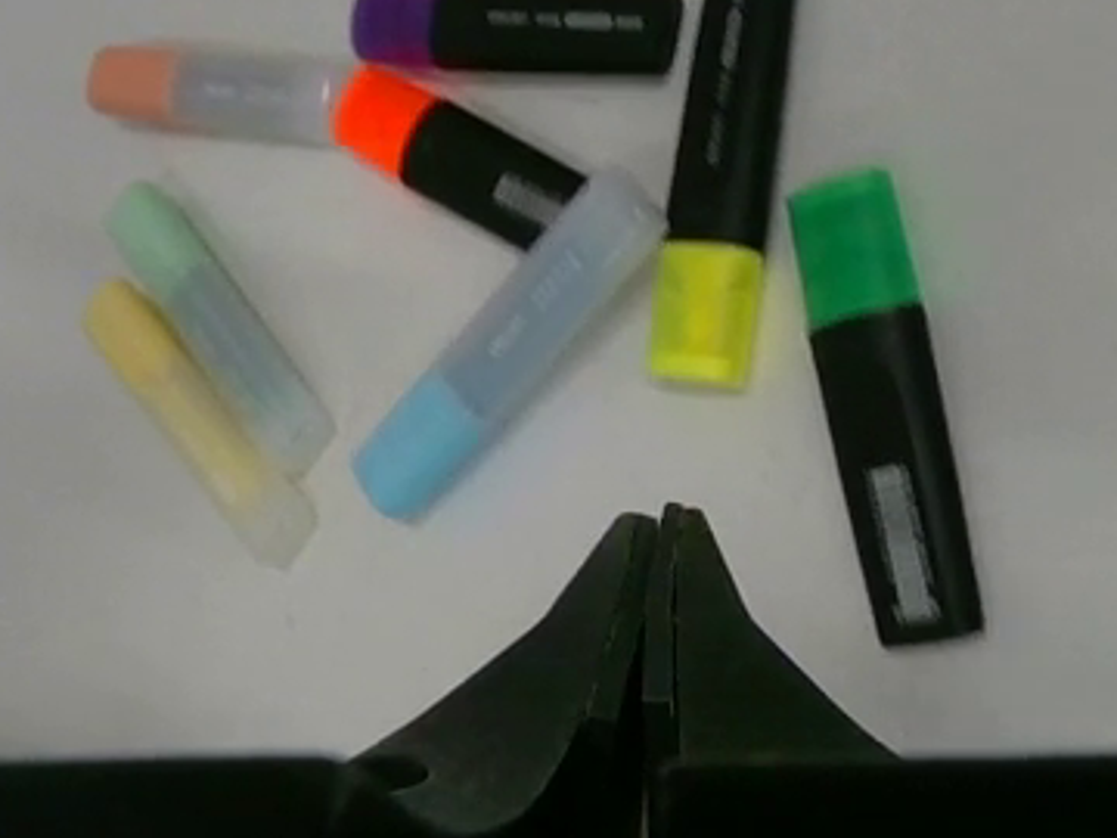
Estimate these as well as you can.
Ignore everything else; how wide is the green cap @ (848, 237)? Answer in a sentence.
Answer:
I'd say 0.9 inches.
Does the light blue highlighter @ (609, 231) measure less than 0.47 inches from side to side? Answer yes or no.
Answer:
no
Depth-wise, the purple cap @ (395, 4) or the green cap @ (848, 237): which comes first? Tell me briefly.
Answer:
the green cap
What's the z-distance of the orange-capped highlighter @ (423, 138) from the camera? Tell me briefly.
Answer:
Roughly 13.2 inches.
